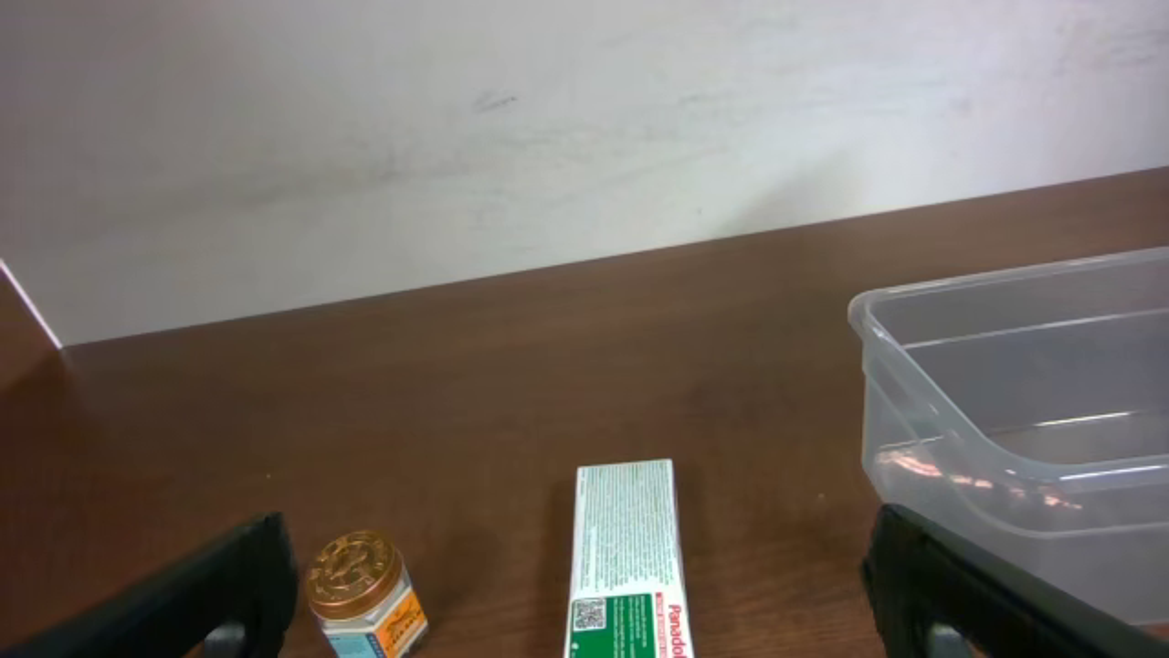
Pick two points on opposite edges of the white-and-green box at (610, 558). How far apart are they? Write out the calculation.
Physical span ≈ 4.8 cm
Edges: (572, 558), (680, 558)
Span in pixels = 680 - 572 = 108 px
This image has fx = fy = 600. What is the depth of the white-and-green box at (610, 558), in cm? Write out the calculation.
Depth = focal length · physical span / span in pixels = 600 · 4.8 / 108 = 26.7 cm
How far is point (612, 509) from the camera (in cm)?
29.1
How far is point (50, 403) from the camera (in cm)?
53.0
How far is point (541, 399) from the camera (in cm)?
42.4
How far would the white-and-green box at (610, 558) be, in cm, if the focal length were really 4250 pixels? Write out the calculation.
Depth = focal length · physical span / span in pixels = 4250 · 4.8 / 108 = 188.9 cm
